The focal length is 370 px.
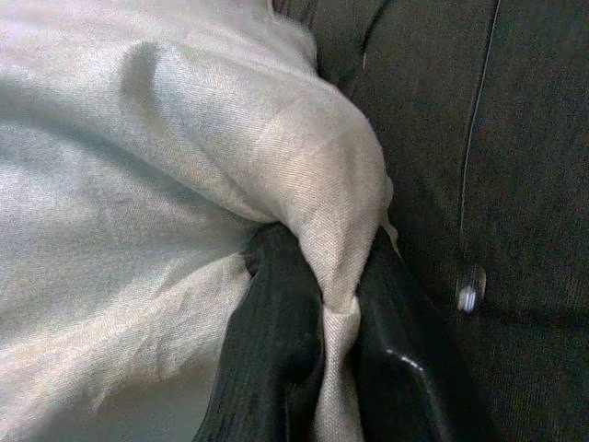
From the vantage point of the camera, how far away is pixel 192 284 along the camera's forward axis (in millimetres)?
90

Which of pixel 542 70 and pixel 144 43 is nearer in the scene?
pixel 144 43

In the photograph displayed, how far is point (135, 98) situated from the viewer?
0.273ft

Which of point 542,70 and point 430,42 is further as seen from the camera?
point 430,42

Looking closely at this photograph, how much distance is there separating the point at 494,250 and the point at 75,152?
0.164 m

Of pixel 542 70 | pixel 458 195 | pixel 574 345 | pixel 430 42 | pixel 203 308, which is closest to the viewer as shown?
pixel 203 308

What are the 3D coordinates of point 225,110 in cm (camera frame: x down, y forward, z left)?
(-2.2, 7.7, 1.5)

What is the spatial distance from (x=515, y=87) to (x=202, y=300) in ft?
0.547

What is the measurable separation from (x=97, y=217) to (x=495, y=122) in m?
0.174

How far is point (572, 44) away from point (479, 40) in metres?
0.056

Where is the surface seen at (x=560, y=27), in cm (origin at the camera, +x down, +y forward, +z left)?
(-7.8, 15.5, -10.8)

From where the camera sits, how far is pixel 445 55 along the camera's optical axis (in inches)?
8.76

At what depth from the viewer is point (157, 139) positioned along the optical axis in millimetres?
86

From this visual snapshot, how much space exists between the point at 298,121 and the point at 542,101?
135mm

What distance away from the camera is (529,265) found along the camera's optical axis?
15.0 centimetres

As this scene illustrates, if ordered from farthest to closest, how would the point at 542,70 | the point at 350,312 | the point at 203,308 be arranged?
1. the point at 542,70
2. the point at 203,308
3. the point at 350,312

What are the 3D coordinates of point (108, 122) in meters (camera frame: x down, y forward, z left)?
(-0.021, 0.084, 0.042)

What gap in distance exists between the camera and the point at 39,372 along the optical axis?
3.07 inches

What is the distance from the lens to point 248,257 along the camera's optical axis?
8.3 centimetres

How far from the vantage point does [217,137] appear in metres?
0.080

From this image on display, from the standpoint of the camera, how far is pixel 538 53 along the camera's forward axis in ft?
0.533

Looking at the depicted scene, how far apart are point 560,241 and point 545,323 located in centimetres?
3.1

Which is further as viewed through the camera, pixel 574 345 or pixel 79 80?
pixel 574 345
